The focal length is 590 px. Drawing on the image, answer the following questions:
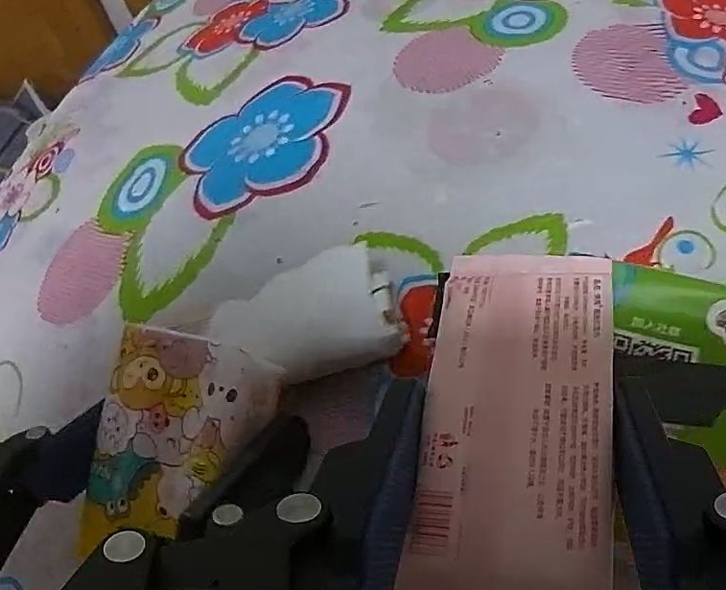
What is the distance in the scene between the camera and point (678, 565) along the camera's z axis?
65mm

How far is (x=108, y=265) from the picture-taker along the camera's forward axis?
255 millimetres

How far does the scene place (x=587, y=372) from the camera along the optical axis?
11.2cm

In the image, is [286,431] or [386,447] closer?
[386,447]

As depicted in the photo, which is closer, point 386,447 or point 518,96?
point 386,447

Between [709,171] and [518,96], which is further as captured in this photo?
[518,96]

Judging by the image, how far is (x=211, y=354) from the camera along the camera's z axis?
0.154m

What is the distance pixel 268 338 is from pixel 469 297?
0.219 feet

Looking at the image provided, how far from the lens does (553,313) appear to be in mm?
124

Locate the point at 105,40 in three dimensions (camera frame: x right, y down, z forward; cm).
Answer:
(-41.5, -36.3, 78.3)

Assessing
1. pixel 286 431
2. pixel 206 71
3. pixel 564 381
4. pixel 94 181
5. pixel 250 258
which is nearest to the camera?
pixel 564 381

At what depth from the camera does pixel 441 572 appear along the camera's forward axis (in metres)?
0.101

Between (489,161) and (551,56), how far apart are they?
74 millimetres

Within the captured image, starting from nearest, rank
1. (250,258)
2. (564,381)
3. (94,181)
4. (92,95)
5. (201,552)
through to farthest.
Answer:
(201,552) → (564,381) → (250,258) → (94,181) → (92,95)

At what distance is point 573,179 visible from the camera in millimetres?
198

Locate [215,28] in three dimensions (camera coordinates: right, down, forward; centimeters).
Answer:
(-10.9, -17.5, 36.8)

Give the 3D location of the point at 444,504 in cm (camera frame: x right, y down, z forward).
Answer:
(1.4, 4.0, 10.7)

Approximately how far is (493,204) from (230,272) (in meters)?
0.102

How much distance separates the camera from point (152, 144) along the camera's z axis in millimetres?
301

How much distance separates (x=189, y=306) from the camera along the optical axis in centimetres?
22.3

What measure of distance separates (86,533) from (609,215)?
0.194 metres

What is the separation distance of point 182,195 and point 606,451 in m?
0.220

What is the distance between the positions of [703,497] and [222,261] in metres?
0.193
